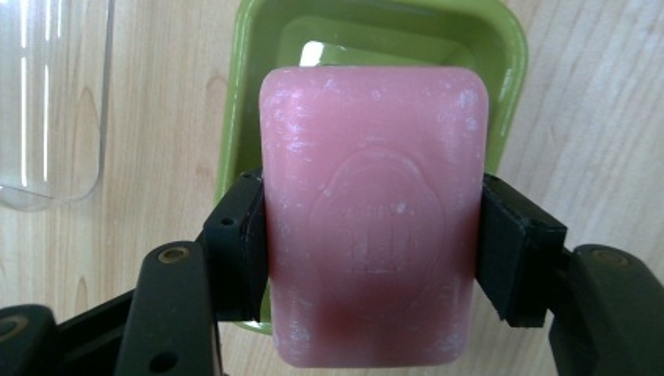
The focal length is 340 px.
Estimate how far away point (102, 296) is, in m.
0.182
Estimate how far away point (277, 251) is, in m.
0.081
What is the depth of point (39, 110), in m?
0.163
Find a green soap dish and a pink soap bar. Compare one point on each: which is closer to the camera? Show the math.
Green soap dish: at (458, 33), depth ≈ 11.4 cm
Pink soap bar: at (375, 130), depth ≈ 7.2 cm
Compare the depths: 7.2 < 11.4
Closer: pink soap bar
